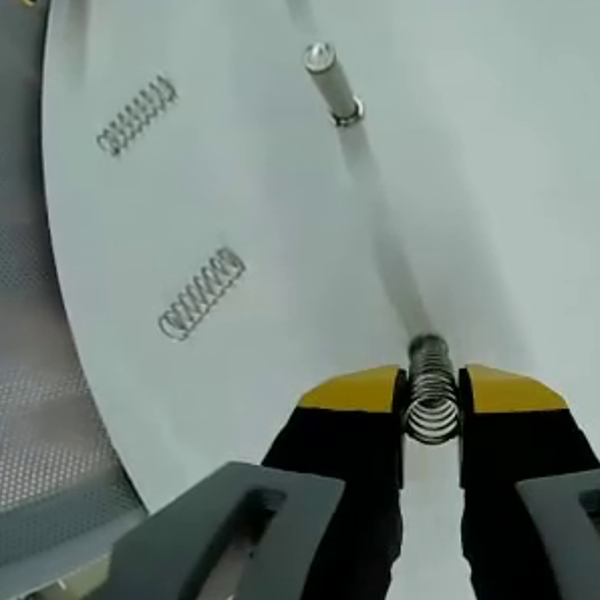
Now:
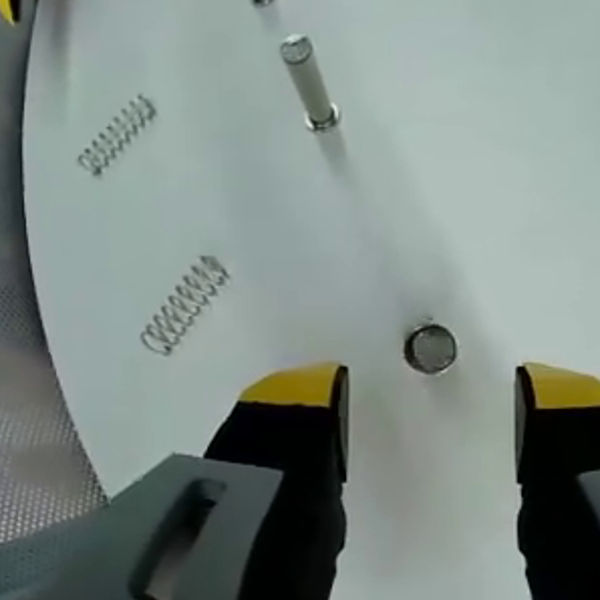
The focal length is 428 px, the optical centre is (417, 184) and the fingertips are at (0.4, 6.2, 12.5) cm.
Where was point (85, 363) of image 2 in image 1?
[103, 342]
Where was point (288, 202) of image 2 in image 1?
[307, 198]
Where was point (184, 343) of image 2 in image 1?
[200, 331]
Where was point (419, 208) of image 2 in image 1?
[436, 214]
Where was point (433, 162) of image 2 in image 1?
[455, 166]
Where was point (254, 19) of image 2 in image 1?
out of view
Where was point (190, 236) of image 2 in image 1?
[206, 225]
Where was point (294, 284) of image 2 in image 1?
[310, 283]
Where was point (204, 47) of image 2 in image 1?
[226, 25]
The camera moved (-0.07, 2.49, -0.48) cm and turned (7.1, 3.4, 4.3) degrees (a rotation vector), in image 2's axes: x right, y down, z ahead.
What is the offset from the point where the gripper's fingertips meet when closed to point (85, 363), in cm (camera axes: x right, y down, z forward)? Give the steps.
Same point in image 1: (103, 342)
Lens distortion: noticeable, but triangulation still works here
Without the rotation = (103, 342) rotated by (-7.1, -3.4, -4.3) degrees = (57, 443)
Parallax in y = 443 - 363 = 80 px
Pixels from centre = 443 - 184 = 259 px
Depth = (focal length × move down - pixels from centre × move ahead) / parallax = (428 × 2.49 - 259 × (-0.48)) / 80 = (1065.72 - (-124.32)) / 80 = 1190.04 / 80 = 14.9 cm
Right of the camera ≈ -16.3 cm
Down from the camera ≈ 8.8 cm
Offset = (right, down, depth) - fingertips = (-16.3, 8.8, 14.9) - (0.4, 6.2, 12.5) = (-16.7, 2.6, 2.4) cm
If I closed now, would that point be between the fingertips? no
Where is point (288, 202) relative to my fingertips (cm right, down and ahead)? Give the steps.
Same point in image 1: (307, 198)
Lens distortion: small
Without the rotation = (307, 198) rotated by (-7.1, -3.4, -4.3) degrees = (281, 262)
Parallax in y = 262 - 202 = 60 px
Pixels from centre = 262 - 184 = 78 px
Depth = (focal length × move down - pixels from centre × move ahead) / parallax = (428 × 2.49 - 78 × (-0.48)) / 60 = (1065.72 - (-37.44)) / 60 = 1103.16 / 60 = 18.4 cm
Right of the camera = (x - centre x) × depth / focal length = (288 - 417) × 18.4 / 428 = -5.5 cm
Down from the camera = (y - centre y) × depth / focal length = (202 - 184) × 18.4 / 428 = 0.8 cm
Offset = (right, down, depth) - fingertips = (-5.5, 0.8, 18.4) - (0.4, 6.2, 12.5) = (-5.9, -5.4, 5.9) cm
If I closed now, would that point be between the fingertips? no
